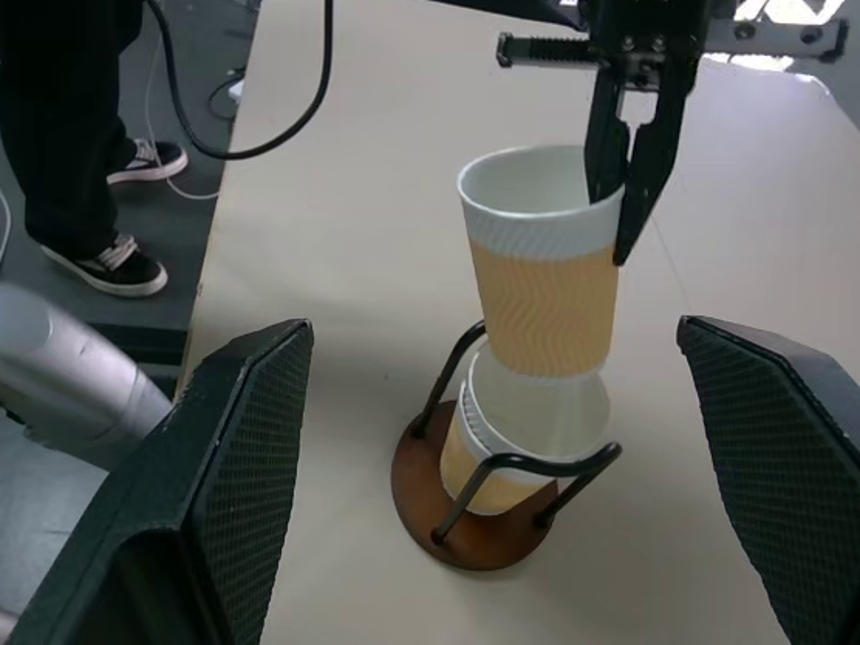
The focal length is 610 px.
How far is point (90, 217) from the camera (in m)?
1.114
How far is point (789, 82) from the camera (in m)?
0.851
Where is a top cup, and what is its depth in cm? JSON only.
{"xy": [540, 238], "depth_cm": 21.9}
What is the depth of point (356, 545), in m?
0.329
